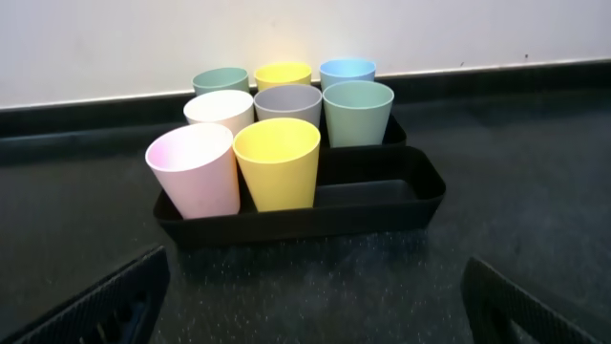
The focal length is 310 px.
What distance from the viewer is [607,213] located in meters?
0.29

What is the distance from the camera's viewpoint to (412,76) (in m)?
0.47

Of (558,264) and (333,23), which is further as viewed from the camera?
(333,23)

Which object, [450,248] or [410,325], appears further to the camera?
[450,248]

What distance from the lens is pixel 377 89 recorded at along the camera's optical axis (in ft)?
1.15

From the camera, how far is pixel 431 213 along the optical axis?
10.72 inches

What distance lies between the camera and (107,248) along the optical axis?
0.977 ft

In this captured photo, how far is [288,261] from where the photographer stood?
0.27m

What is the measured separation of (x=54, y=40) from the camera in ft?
1.41

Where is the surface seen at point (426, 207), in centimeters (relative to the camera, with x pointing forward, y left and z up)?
(26.2, -10.8, -3.0)

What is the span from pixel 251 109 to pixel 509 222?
27.5 centimetres

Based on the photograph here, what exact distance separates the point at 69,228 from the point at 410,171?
0.37 m

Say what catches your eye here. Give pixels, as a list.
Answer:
- tray (383, 195)

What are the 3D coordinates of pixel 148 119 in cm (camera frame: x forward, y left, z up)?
(50.1, 24.4, 8.6)

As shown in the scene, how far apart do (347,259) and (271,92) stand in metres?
0.21

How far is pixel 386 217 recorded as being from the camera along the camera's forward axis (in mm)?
269

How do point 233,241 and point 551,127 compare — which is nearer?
point 233,241

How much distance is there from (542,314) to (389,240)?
0.713 feet
